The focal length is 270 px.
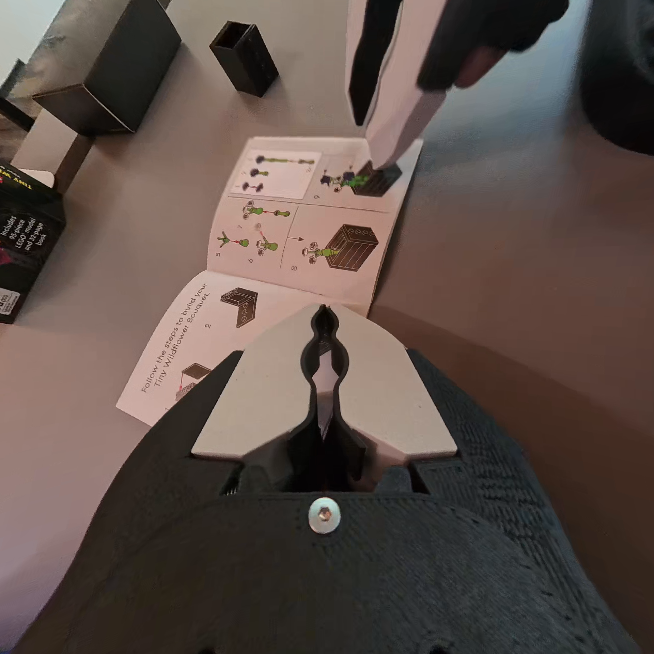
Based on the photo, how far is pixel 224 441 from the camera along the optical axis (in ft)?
0.218

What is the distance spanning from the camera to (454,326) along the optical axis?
12.6 centimetres

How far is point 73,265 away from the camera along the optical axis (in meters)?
0.255

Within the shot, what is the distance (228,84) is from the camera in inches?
9.55

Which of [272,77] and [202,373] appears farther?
[272,77]

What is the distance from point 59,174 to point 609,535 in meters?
0.523

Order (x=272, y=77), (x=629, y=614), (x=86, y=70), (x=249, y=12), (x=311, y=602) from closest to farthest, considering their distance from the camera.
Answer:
1. (x=311, y=602)
2. (x=629, y=614)
3. (x=272, y=77)
4. (x=86, y=70)
5. (x=249, y=12)

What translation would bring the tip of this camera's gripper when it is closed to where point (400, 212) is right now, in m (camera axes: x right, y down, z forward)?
(0.041, -0.053, 0.007)

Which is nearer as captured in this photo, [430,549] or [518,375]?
[430,549]

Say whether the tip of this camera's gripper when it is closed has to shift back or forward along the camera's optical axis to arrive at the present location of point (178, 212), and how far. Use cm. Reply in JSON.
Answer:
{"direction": "forward", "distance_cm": 7.7}

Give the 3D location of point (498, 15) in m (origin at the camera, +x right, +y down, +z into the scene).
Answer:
(0.058, -0.106, 0.093)

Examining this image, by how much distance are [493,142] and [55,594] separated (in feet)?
0.700

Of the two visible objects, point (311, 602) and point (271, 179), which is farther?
point (271, 179)

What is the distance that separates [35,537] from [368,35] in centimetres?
35.0

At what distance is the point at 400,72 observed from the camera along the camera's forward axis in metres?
0.105

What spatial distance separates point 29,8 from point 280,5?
4.966 m

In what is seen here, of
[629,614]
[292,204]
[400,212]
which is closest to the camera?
[629,614]

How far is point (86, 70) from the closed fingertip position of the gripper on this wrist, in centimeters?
31.4

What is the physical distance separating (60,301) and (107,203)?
0.102 metres

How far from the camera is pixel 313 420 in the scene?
0.073 metres

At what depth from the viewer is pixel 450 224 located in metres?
0.139

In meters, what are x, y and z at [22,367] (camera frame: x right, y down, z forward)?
(-0.266, 0.035, 0.240)

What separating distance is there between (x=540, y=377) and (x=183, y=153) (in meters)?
0.301

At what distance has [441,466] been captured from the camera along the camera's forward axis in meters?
0.061

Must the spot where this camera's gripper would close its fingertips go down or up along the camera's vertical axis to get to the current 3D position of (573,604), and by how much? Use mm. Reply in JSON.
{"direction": "down", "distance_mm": 53}

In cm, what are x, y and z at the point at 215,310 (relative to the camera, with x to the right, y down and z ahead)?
(-7.2, -1.1, 17.8)

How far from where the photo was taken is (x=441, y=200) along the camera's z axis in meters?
0.144
